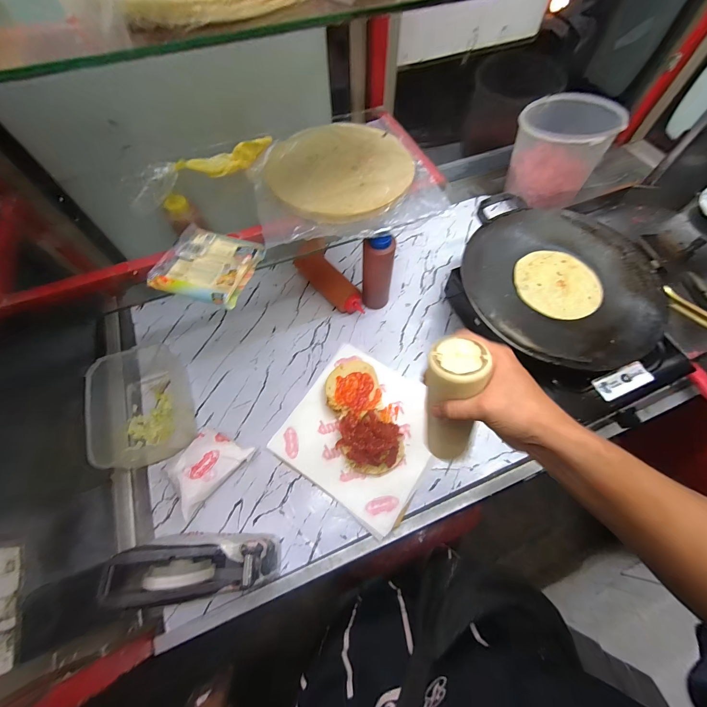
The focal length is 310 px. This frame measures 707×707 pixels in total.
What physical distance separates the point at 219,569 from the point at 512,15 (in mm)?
1003

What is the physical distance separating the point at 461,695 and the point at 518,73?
3.554ft

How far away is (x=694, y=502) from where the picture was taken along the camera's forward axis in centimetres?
25.5

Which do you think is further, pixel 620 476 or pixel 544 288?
pixel 544 288

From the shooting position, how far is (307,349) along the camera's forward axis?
631 millimetres

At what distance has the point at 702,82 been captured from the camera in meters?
0.724

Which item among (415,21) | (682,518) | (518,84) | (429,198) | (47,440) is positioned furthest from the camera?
(518,84)

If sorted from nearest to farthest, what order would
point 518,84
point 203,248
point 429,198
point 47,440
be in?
point 203,248 → point 429,198 → point 47,440 → point 518,84

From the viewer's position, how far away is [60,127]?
47.9 cm

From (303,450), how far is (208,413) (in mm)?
195

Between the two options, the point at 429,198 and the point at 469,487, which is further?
the point at 469,487

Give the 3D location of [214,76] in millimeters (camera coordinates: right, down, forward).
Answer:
(-283, -566, 627)

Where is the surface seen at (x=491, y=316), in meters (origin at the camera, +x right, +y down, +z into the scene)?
(0.224, -0.061, 0.499)

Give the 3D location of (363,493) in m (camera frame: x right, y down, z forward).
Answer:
(0.017, 0.232, 0.507)

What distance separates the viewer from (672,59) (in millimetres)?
734

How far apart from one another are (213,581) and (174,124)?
0.812 meters

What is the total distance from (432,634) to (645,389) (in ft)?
1.626

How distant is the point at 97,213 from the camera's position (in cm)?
56.5

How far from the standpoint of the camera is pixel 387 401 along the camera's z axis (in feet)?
1.899

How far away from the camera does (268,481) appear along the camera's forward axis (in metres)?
0.522

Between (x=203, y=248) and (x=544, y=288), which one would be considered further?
(x=544, y=288)

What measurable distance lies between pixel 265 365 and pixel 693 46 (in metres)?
1.197

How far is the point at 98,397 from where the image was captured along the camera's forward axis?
0.513m
